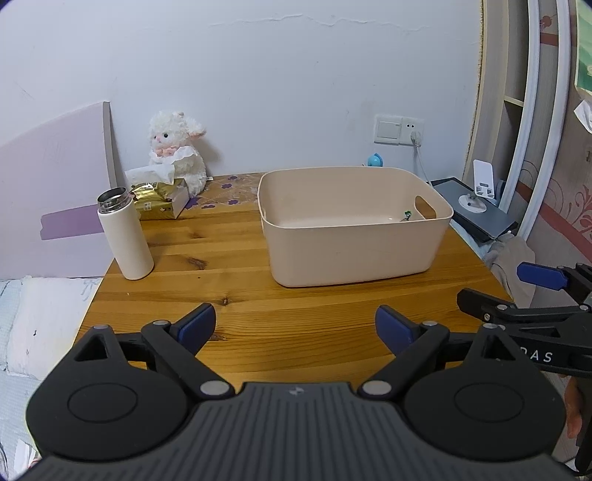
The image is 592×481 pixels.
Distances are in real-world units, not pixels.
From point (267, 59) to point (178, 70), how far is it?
9.47 inches

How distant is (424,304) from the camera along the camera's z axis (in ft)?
1.25

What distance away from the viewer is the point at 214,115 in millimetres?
680

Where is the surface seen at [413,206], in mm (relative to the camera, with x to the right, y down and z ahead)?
(228, -69, 504)

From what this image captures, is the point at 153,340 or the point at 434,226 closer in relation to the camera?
the point at 153,340

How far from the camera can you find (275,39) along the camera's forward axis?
0.58 metres

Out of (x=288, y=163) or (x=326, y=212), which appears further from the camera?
(x=288, y=163)

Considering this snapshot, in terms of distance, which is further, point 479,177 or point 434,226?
point 479,177

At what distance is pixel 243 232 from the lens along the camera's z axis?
1.769ft

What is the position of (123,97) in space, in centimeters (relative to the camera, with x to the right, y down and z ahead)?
(-48.8, -40.8, 58.9)

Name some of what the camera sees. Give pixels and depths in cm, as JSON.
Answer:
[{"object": "white plush lamb", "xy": [177, 148], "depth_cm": 61.3}, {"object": "gold tissue pack", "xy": [157, 201], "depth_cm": 56.3}, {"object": "wooden desk", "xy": [228, 326], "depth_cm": 35.7}, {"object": "white flask", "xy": [124, 237], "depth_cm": 37.4}, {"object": "beige plastic bin", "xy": [347, 255], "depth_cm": 37.1}]

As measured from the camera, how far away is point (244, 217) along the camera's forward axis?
59.0 centimetres

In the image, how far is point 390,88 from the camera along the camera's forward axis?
68.9cm

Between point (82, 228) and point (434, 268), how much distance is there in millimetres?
949

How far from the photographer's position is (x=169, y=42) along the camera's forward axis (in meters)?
0.53

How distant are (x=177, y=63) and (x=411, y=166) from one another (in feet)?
2.59

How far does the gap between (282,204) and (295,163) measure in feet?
1.04

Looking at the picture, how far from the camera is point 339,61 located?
63.2 cm
